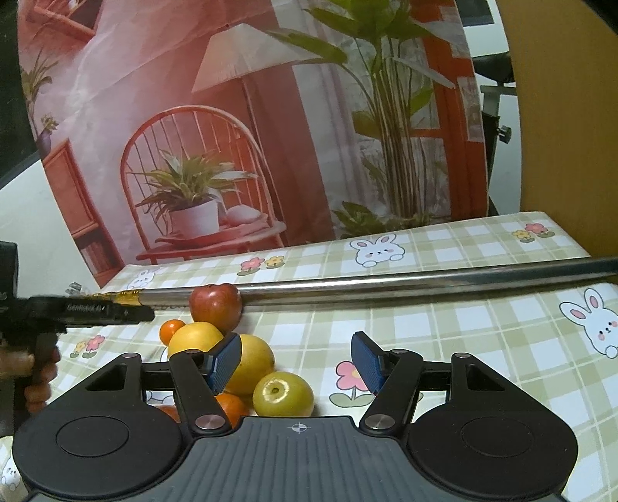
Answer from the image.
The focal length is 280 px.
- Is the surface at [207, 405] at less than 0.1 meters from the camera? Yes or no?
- yes
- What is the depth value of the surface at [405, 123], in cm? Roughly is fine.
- 51 centimeters
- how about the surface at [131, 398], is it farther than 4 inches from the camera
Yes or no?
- no
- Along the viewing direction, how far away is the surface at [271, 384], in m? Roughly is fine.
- 0.21 meters
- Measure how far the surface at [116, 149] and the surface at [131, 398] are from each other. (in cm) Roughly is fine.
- 78 centimeters
